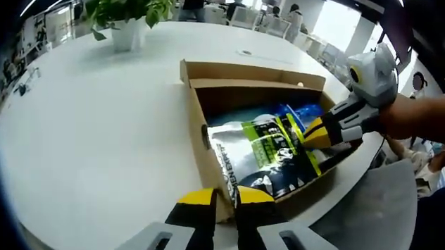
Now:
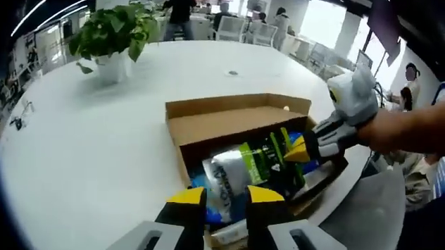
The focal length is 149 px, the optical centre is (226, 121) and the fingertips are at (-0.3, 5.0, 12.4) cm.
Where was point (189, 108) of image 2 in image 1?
[205, 69]
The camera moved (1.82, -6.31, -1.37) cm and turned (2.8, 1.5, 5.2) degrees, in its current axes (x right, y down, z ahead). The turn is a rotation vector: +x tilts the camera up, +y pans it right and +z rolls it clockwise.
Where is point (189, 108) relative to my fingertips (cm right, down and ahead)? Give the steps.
Same point in image 1: (205, 69)
Lens distortion: small
Corrected for the turn = (205, 69) rotated by (-2.8, -1.5, -5.2) degrees = (197, 79)
Disparity in y = 79 − 108 = -29 px
Pixels from centre = 79 − 121 = -42 px
Depth = (focal length × move down − pixels from centre × move ahead) ÷ disparity = (149 × (-6.31) − (-42) × (-1.37)) ÷ (-29) = (-940.19 − 57.54) ÷ (-29) = -997.73 ÷ (-29) = 34.4 cm
Right of the camera ≈ -9.0 cm
Down from the camera ≈ -3.3 cm
From the fingertips = (right, down, depth) − fingertips = (-9.0, -3.3, 34.4) − (-0.3, 5.0, 12.4) = (-8.7, -8.3, 22.0) cm
Would closing now pinch that exact spot? no
